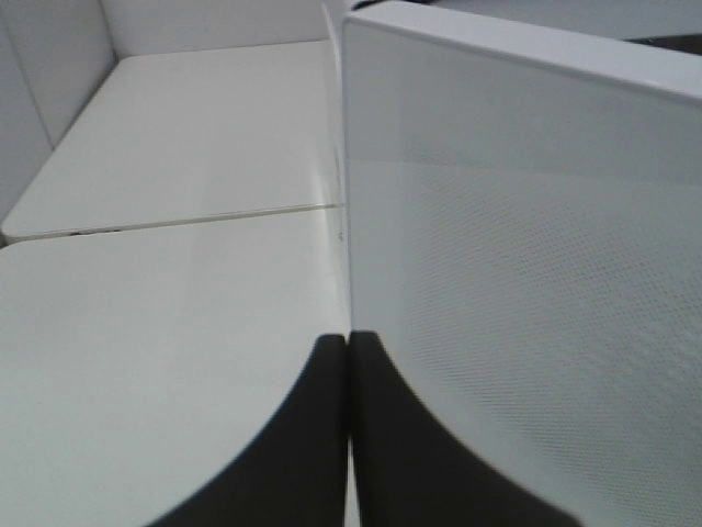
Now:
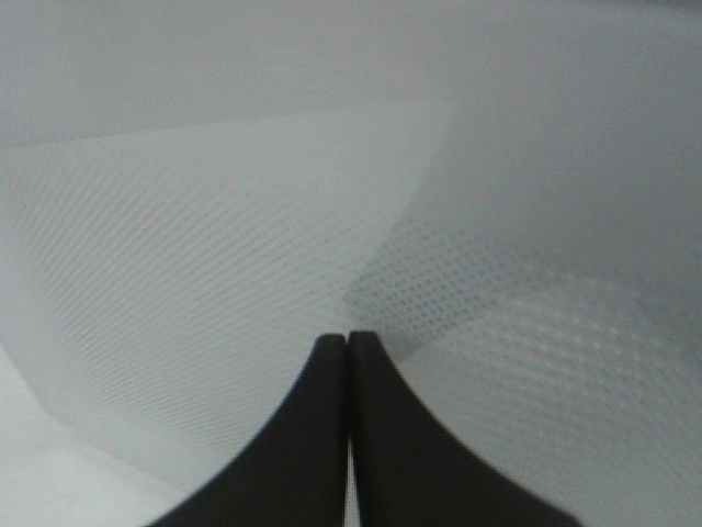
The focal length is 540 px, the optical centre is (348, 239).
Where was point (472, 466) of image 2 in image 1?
on the gripper
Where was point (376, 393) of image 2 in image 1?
on the gripper
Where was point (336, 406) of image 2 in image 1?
on the gripper
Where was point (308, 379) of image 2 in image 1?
on the gripper
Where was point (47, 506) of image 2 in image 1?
hidden
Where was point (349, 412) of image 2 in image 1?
on the gripper
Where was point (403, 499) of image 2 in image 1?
on the gripper
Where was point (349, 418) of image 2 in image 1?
on the gripper
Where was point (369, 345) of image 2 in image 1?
on the gripper
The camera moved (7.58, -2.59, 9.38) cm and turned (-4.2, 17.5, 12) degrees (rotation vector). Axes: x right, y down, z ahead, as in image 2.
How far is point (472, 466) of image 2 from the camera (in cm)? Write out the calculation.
Match in image 1: it moves with the camera, so can't triangulate
Estimated depth ≈ 7.1 cm
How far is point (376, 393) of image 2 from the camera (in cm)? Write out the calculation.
Match in image 1: it moves with the camera, so can't triangulate
Estimated depth ≈ 9.0 cm
